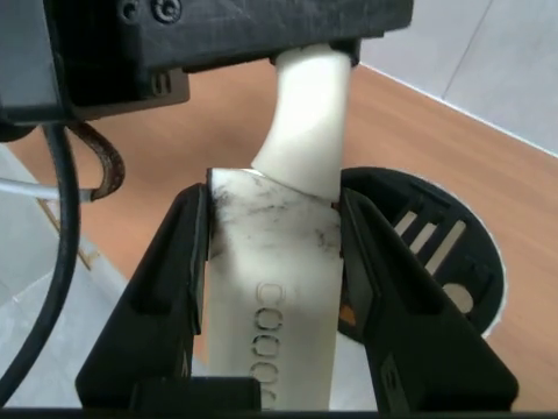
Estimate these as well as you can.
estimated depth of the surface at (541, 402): 380 mm.
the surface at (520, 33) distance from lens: 539 mm.
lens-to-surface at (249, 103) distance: 681 mm.
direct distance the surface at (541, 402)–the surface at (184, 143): 537 mm.
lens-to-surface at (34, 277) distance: 1129 mm.
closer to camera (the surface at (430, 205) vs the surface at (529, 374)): The surface at (430, 205).
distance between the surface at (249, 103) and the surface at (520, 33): 408 mm.
